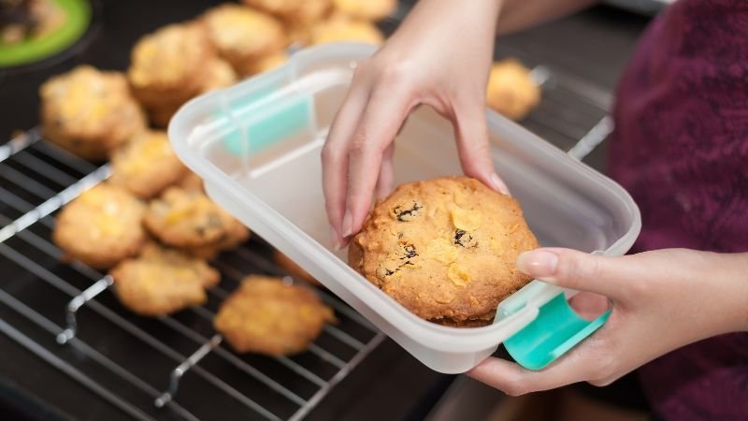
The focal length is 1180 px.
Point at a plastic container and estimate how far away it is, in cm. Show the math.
Pixel: (292, 211)
Opposite edges: (176, 114), (606, 316)
Apparent size = √((606 − 176)² + (316 − 114)²) = 475 px
Actual size ≈ 23.8 cm
Depth = focal length × actual size ÷ apparent size = 1180 × 23.8 ÷ 475 = 59.1 cm
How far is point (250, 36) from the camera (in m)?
0.827
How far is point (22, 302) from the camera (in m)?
0.660
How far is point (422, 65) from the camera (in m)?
0.558
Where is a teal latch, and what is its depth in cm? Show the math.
Pixel: (551, 334)
Opposite edges: (511, 355), (609, 310)
Apparent size = √((609 − 511)² + (355 − 310)²) = 108 px
Actual size ≈ 4.6 cm
Depth = focal length × actual size ÷ apparent size = 1180 × 4.6 ÷ 108 = 50.3 cm
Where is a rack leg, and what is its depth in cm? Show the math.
Pixel: (186, 369)
Opposite edges: (155, 405), (217, 335)
Apparent size = √((217 − 155)² + (405 − 335)²) = 94 px
Actual size ≈ 4.9 cm
Depth = focal length × actual size ÷ apparent size = 1180 × 4.9 ÷ 94 = 61.5 cm
